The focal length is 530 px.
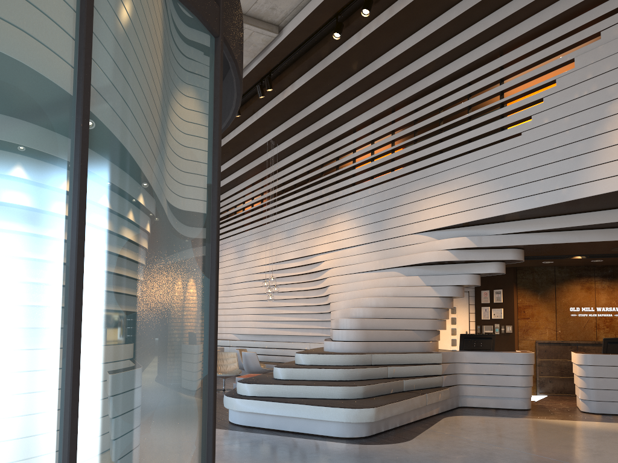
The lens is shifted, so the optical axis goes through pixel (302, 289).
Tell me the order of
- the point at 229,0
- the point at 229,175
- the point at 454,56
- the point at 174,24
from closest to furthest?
the point at 174,24 → the point at 229,0 → the point at 454,56 → the point at 229,175

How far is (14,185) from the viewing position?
1.30 m

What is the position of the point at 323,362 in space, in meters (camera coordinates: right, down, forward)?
(0.30, 1.06, 7.69)

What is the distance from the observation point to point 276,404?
6.58m

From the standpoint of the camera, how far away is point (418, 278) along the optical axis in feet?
28.9

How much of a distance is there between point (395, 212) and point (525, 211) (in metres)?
2.58

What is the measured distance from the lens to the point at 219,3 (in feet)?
6.62

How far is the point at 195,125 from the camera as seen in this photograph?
1857mm

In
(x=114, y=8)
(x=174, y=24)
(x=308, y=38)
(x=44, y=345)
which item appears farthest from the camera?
(x=308, y=38)

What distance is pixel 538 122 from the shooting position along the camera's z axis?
702 cm

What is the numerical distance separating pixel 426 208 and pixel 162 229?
24.8 ft

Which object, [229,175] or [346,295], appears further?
[229,175]

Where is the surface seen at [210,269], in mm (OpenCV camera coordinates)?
(-339, -71, 1950)

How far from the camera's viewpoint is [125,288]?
5.04 ft

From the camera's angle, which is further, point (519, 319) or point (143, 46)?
point (519, 319)

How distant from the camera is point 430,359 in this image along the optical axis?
27.1 ft

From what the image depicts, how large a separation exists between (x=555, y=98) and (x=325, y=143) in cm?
539

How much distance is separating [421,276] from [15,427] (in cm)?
799

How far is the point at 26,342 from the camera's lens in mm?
1303

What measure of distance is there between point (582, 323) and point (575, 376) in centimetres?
197

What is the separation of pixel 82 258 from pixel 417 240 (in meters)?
7.94

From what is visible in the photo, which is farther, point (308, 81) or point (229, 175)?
point (229, 175)

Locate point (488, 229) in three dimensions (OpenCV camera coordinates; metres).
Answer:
(2.81, -0.90, 8.06)
